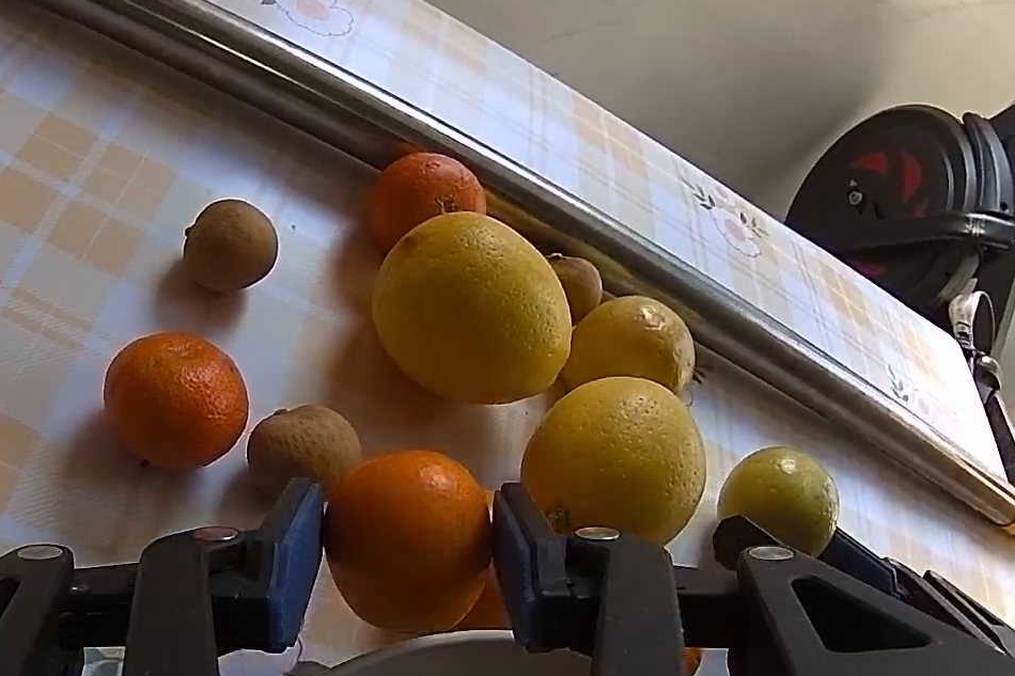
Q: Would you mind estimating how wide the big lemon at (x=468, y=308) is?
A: 61mm.
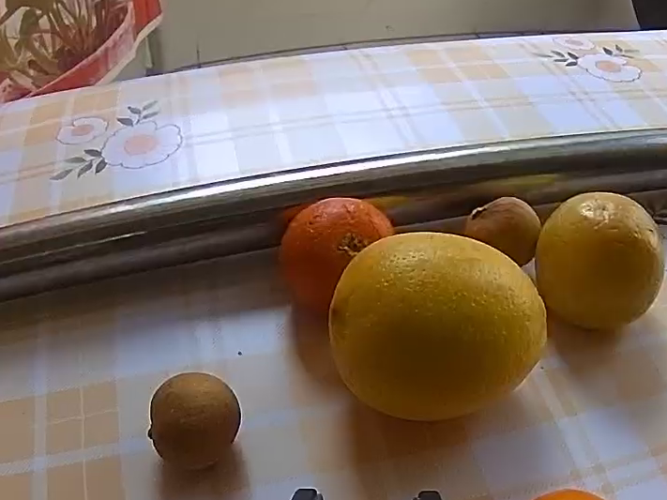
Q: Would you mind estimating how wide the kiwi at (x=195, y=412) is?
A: 25mm.
